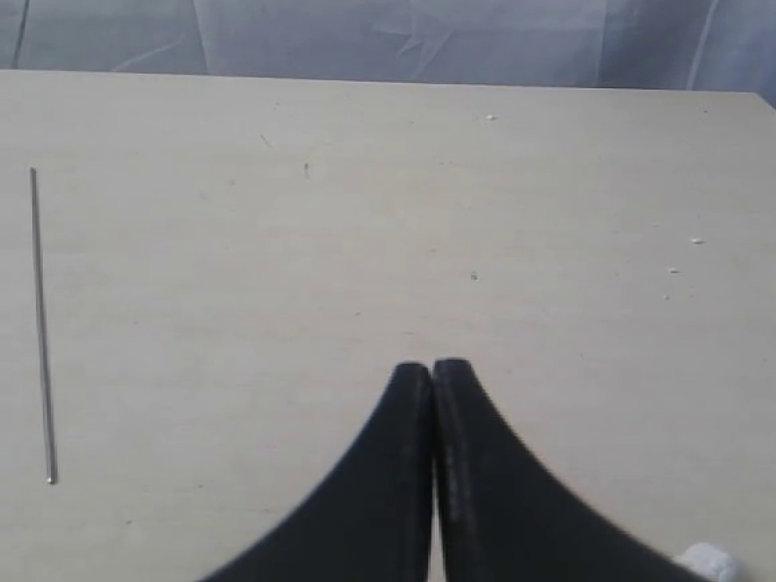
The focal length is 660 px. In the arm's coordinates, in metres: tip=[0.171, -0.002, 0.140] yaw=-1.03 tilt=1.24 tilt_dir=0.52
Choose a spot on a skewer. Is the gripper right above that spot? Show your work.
Skewer: at (40, 328)
Where the gripper would land: below the image
Offset right in the image ≈ -0.197 m
Offset up in the image ≈ 0.179 m
Image right, in the arm's axes = (cos(yaw), sin(yaw)) = (cos(-1.03), sin(-1.03)) = (0.515, -0.857)
Image up, in the arm's axes = (-sin(yaw), cos(yaw)) = (0.857, 0.515)
Move = offset right * image right + offset up * image up = -0.197 * (0.515, -0.857) + 0.179 * (0.857, 0.515) = (0.052, 0.261) m
Target = tip + move = (0.171, -0.002) + (0.052, 0.261) = (0.223, 0.259) m
Distance to move = sqrt(0.052^2 + 0.261^2) = 0.266 m
Lined up (within 0.02 m)? 0.266 >= 0.02, so no
